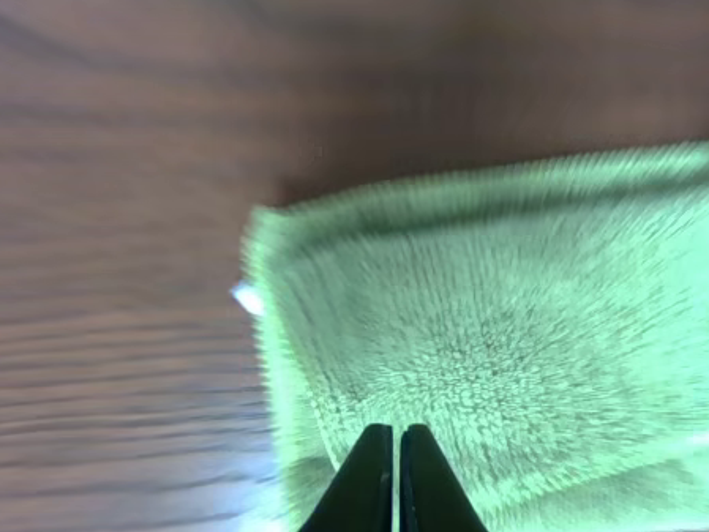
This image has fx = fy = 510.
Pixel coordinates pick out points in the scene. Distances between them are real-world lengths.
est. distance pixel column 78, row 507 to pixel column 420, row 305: 12.8 cm
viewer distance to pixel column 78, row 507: 17.0 cm
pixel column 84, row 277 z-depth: 16.9 cm
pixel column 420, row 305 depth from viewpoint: 15.2 cm
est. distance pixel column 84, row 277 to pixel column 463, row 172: 12.4 cm
